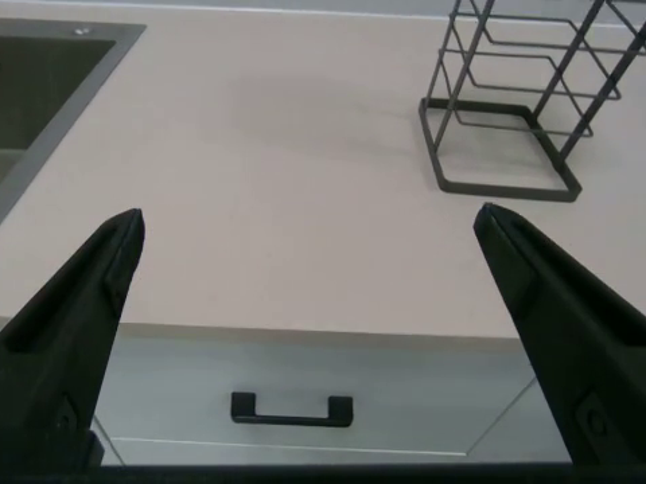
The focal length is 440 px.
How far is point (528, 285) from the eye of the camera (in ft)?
0.358

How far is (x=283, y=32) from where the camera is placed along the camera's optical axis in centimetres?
61.3

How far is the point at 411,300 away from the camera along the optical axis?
29.5 centimetres

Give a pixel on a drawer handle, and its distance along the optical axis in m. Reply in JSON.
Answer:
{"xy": [291, 420], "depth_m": 0.360}

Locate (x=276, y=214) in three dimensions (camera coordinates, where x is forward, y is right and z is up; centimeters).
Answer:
(34.2, -3.7, 2.1)

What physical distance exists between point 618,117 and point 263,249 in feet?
1.467

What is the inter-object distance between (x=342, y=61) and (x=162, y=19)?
277mm

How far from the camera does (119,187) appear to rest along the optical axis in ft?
1.130

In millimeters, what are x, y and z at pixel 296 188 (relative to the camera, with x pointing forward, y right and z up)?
(366, -23, 44)

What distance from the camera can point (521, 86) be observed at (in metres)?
0.557

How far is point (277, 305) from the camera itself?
279 millimetres

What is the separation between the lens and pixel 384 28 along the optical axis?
65.7 centimetres

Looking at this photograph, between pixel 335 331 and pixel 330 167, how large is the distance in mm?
172

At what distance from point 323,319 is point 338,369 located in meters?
0.060

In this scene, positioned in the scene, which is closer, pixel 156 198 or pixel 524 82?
pixel 156 198

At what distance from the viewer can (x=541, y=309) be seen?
0.105m

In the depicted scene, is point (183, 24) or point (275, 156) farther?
point (183, 24)

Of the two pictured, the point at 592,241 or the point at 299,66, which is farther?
the point at 299,66
